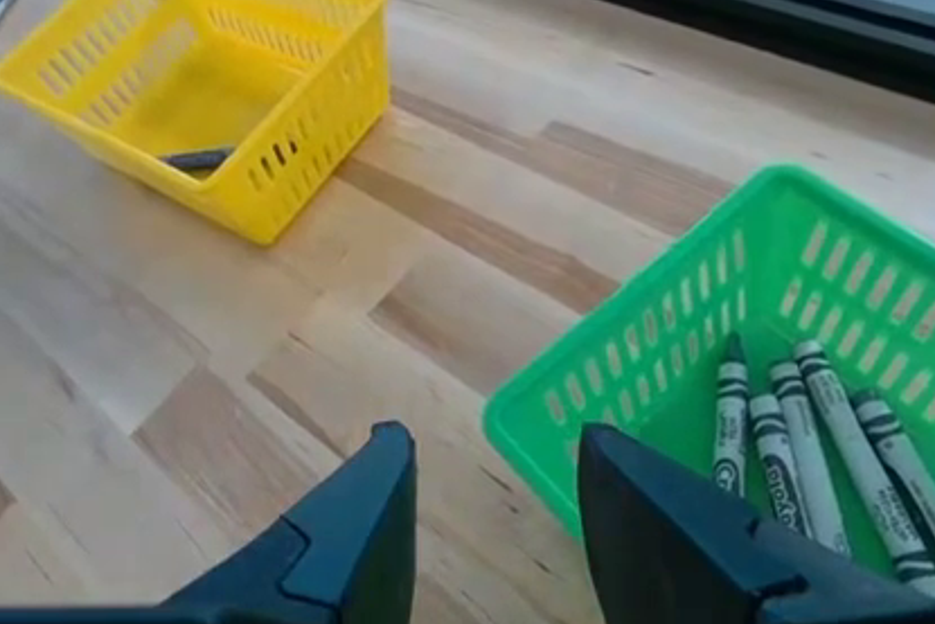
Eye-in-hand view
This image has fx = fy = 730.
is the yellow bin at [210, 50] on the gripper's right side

No.

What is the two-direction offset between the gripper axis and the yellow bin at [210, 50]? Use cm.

12.9cm to the left, then 5.8cm up.

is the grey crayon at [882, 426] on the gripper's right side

Yes.

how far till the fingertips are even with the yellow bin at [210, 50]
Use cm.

30.5cm.

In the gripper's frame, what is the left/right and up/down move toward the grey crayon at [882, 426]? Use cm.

11.4cm to the right, then 4.2cm down.

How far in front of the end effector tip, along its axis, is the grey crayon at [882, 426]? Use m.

0.086m.

